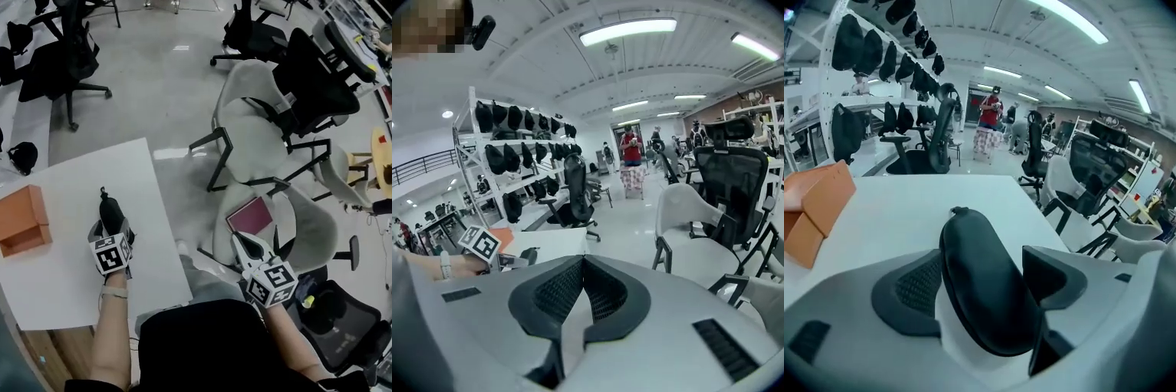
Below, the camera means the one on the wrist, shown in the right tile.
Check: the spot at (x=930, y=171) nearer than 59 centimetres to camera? no
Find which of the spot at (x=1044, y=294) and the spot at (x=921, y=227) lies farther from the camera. the spot at (x=921, y=227)
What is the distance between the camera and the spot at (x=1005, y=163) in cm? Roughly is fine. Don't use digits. two hundred fifty-eight centimetres
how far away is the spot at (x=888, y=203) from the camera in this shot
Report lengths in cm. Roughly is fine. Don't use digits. twenty centimetres
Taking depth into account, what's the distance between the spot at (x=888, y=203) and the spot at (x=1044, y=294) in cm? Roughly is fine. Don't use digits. twenty-seven centimetres
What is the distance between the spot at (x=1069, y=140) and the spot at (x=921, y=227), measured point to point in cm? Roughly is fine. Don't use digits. five hundred forty-three centimetres
